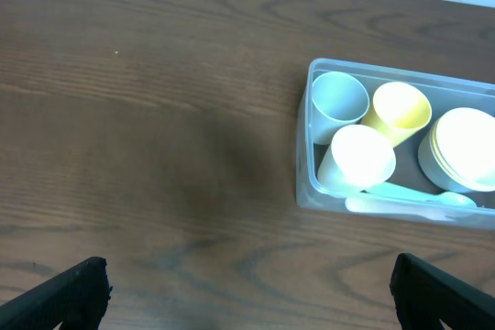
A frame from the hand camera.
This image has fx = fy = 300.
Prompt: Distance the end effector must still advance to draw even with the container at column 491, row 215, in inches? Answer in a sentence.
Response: Depth-wise, along the approach, the container at column 491, row 215 lies in front of the fingers by 8.0 in.

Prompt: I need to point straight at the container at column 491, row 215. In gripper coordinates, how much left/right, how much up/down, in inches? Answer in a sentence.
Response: Move the gripper 11.0 in to the right and 4.9 in down.

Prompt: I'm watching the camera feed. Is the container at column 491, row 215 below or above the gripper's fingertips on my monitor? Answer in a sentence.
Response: The container at column 491, row 215 appears above the gripper's fingertips in the image.

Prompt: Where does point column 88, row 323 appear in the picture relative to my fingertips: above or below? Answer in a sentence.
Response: Point column 88, row 323 appears below the fingertips in the picture.

